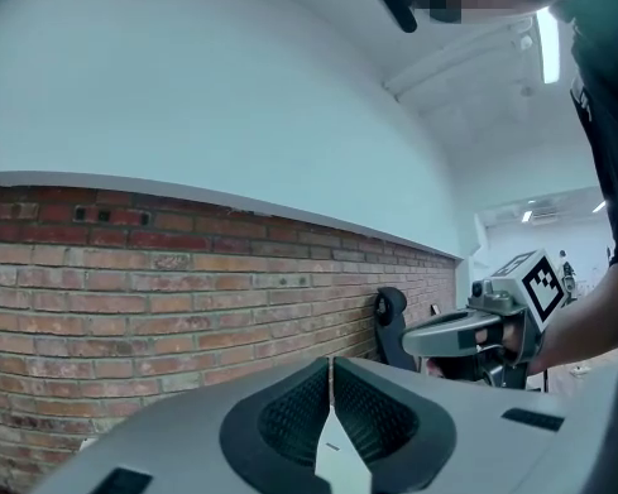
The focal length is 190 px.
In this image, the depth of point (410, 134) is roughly 1429 mm.
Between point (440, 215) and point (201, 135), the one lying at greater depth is point (440, 215).
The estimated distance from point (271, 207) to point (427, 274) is 1550 mm.
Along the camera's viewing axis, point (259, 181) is 539 mm out.
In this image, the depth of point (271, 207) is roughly 595 mm.
